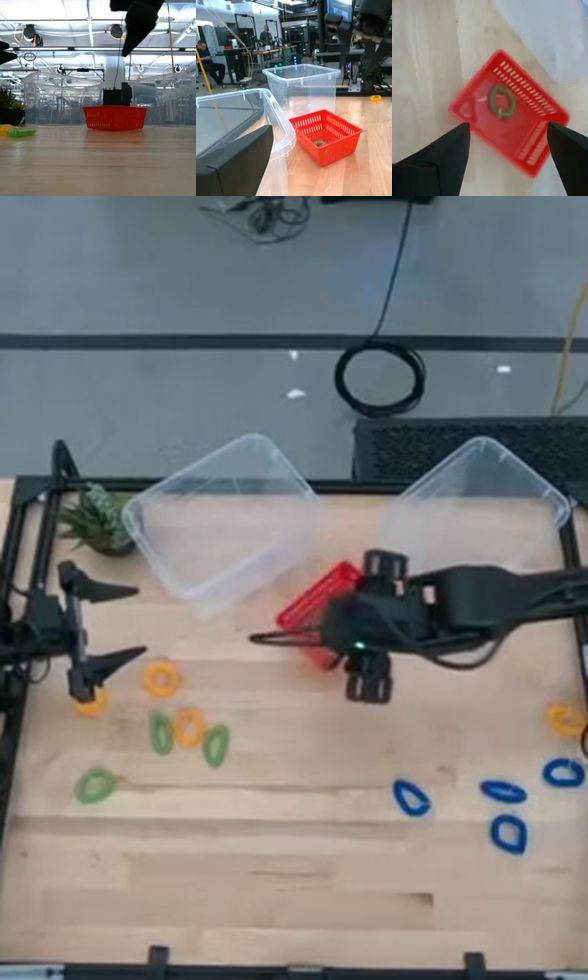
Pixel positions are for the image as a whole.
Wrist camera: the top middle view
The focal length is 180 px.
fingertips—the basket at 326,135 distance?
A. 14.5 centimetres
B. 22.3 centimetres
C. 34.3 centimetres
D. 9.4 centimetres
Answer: C.
